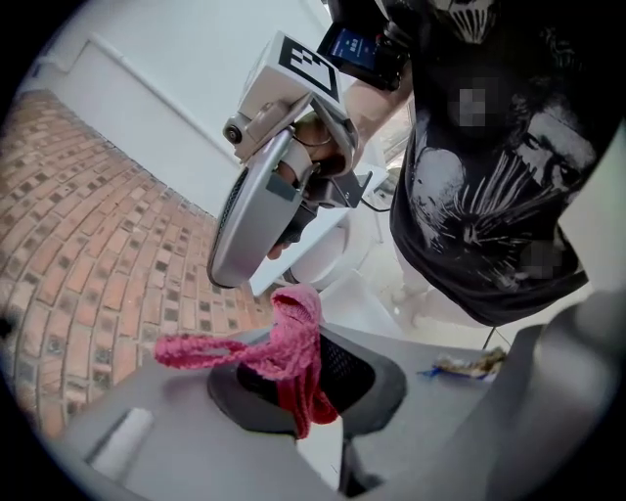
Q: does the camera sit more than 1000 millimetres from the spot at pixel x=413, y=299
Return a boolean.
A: false
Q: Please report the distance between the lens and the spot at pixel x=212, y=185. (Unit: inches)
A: 30.2 inches
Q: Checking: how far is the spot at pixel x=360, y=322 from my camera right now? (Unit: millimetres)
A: 349 millimetres
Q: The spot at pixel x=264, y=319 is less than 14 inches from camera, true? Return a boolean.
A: false
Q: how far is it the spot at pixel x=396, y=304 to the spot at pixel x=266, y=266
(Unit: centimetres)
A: 75.6 centimetres
